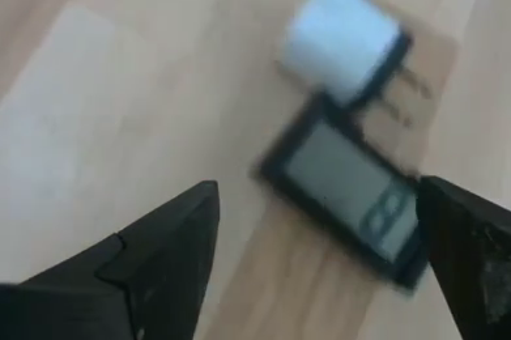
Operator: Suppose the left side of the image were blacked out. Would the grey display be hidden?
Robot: no
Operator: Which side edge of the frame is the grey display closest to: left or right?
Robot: right
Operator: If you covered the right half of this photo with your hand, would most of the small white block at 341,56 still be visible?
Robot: no
